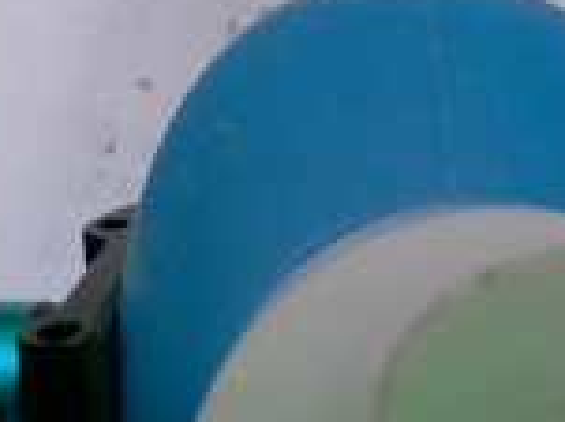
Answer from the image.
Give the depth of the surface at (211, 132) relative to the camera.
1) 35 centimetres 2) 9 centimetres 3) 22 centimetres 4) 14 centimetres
2
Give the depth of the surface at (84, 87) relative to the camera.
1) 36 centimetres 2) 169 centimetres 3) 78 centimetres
1
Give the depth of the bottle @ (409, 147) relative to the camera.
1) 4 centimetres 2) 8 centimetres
2
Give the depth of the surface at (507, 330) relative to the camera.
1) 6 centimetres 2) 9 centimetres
1
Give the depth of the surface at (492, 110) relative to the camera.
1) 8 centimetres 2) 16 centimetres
1
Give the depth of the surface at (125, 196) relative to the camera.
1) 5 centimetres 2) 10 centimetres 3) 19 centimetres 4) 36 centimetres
4
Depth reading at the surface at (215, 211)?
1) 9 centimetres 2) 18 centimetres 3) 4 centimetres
1
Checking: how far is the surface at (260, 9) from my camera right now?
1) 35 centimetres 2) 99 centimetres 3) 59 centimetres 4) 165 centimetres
1
